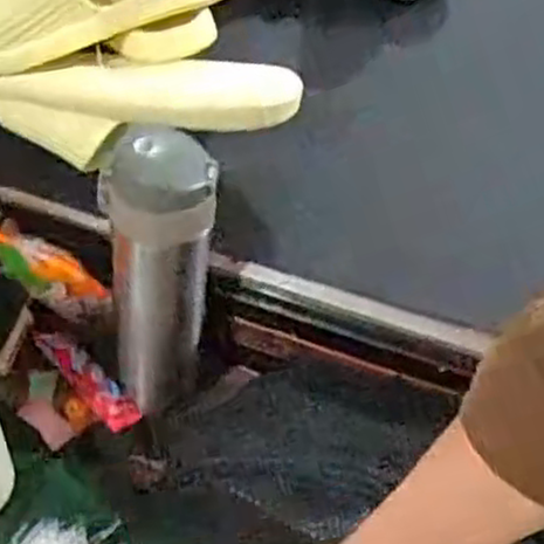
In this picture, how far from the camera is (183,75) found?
65.3cm

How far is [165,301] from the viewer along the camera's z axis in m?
0.626

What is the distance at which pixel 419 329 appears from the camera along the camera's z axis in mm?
615

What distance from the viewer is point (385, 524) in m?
0.417

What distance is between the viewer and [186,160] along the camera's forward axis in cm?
53.9

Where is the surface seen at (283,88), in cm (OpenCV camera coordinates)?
(0.7, -13.0, 62.3)

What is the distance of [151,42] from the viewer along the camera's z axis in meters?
0.686

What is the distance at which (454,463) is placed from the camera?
407mm

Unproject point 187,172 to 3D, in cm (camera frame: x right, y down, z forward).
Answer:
(-5.3, -6.2, 53.9)

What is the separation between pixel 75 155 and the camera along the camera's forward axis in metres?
0.666

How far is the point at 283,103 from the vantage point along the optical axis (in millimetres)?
600
